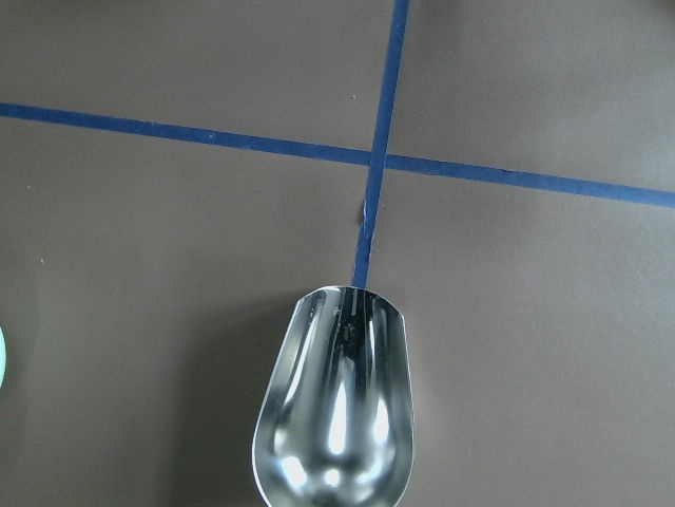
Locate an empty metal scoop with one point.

(335,424)

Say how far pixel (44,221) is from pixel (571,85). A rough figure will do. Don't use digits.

thirty-eight centimetres

